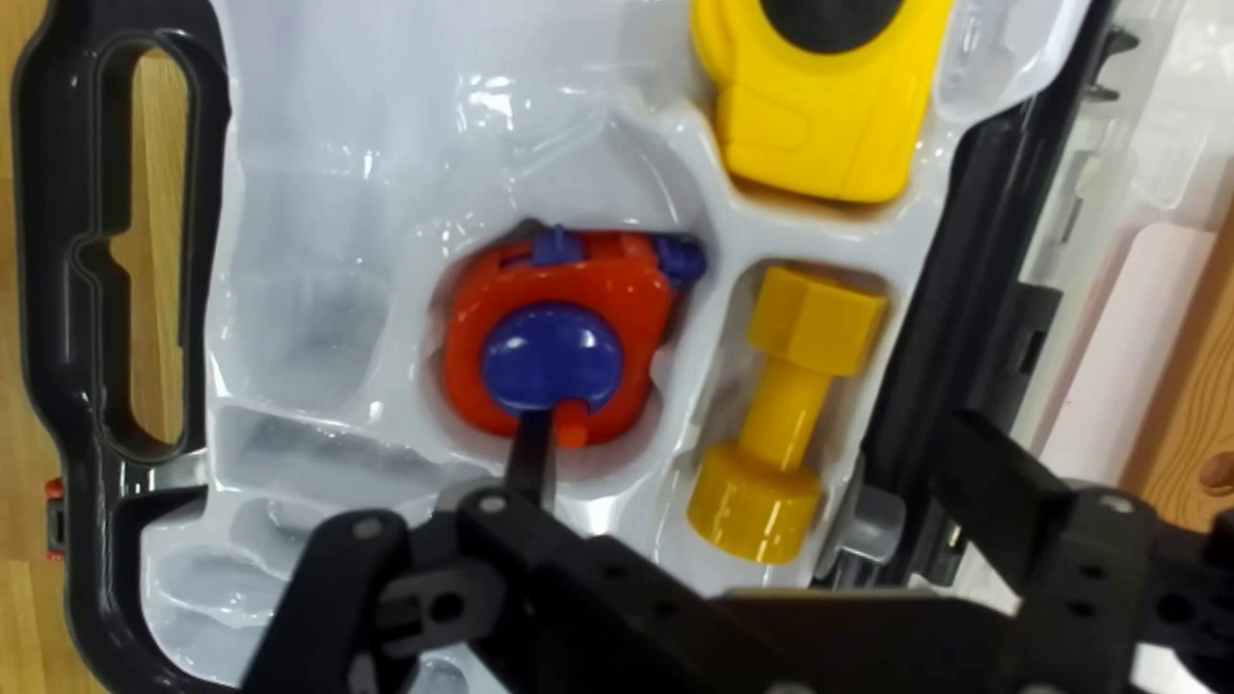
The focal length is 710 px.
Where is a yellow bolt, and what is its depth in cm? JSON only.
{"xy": [816, 319], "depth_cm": 14.2}
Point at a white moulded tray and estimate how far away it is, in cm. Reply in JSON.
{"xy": [443, 119], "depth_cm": 18.1}
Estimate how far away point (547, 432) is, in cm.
14.3
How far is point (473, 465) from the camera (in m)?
0.173
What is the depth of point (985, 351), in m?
0.155
